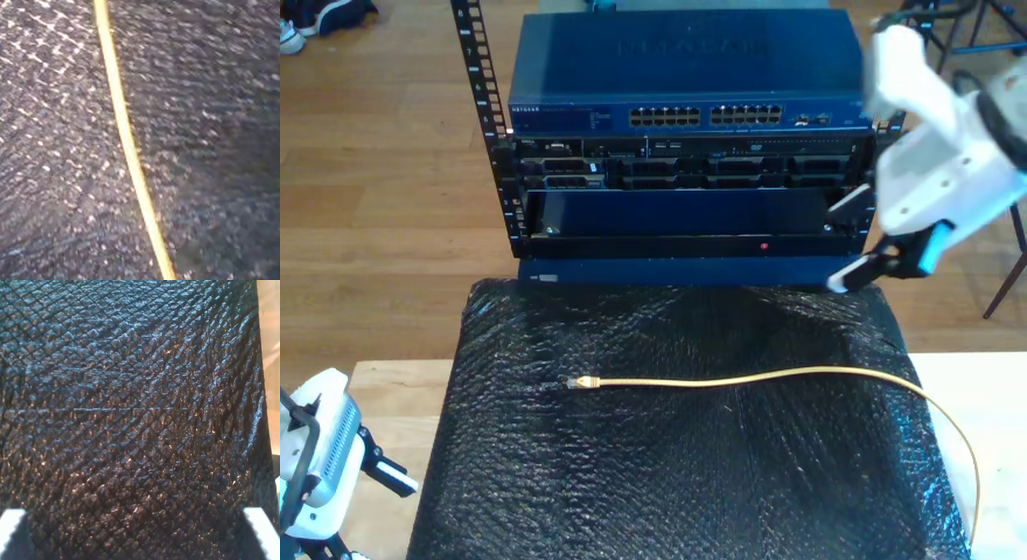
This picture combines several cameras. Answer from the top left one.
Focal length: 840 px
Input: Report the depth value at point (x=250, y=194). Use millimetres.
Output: ~413 mm
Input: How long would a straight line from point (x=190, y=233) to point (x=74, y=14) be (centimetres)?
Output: ~12.6 cm
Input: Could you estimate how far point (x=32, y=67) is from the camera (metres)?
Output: ~0.423 m
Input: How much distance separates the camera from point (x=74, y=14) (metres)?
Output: ~0.431 m
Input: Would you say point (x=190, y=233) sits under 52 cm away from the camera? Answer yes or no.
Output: yes
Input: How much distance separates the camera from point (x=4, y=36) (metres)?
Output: ~0.426 m
